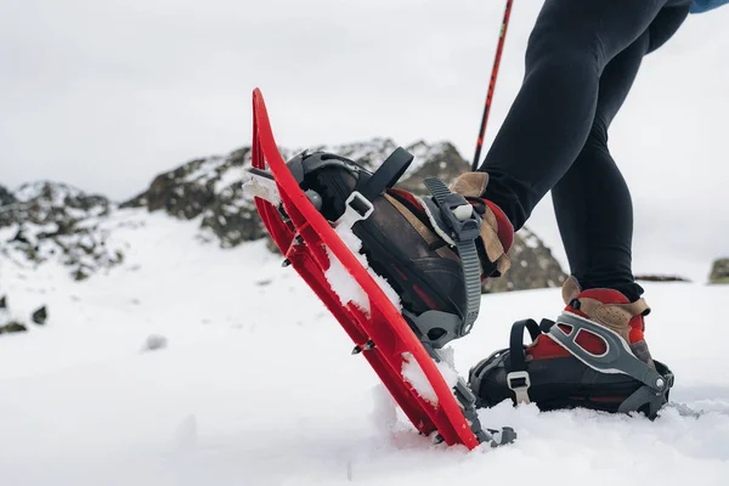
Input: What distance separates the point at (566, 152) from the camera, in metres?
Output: 1.006 metres.
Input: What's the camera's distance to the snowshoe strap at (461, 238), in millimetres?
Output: 928 millimetres.
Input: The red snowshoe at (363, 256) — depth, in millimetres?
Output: 924 millimetres.
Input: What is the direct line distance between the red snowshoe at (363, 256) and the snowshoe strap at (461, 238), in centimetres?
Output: 12.1 centimetres.
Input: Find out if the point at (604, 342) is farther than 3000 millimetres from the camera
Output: No.
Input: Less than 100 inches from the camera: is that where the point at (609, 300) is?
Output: Yes.
